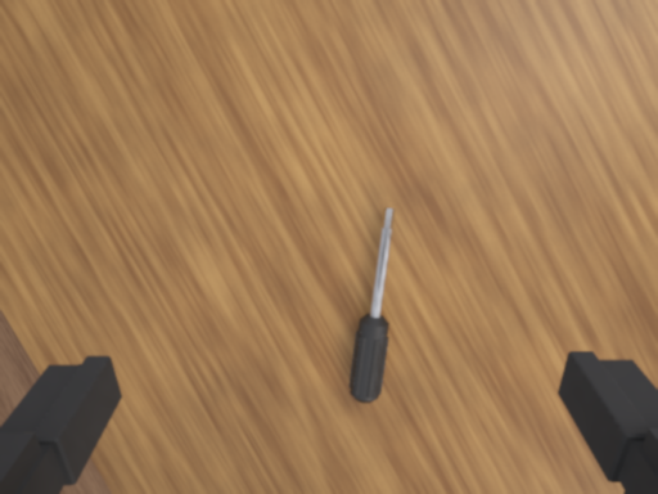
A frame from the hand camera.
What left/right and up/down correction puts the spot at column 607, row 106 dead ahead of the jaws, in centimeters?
12.7 cm right, 3.5 cm up
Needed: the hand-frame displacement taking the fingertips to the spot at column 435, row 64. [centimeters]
4.8 cm right, 5.1 cm up, 16.0 cm forward
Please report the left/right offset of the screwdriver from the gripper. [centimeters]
1.9 cm right
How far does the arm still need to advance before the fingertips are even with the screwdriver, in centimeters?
Approximately 10.6 cm
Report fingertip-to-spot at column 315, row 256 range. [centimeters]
Approximately 14.2 cm
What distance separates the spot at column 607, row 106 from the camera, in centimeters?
Approximately 22.5 cm
